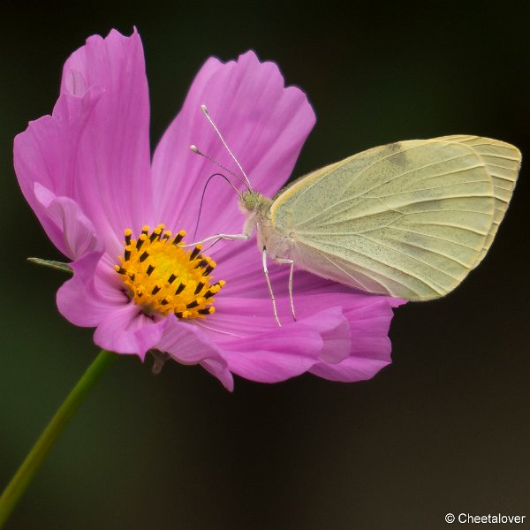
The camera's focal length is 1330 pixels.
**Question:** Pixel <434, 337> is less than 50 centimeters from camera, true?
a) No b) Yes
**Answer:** b

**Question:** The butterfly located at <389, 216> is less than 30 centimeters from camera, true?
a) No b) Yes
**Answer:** b

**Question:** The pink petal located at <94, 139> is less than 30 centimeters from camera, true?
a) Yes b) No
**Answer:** a

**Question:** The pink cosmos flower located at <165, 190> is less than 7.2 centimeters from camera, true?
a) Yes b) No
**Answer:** b

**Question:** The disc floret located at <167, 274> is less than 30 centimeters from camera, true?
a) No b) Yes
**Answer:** b

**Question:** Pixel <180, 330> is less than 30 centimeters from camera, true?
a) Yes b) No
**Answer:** a

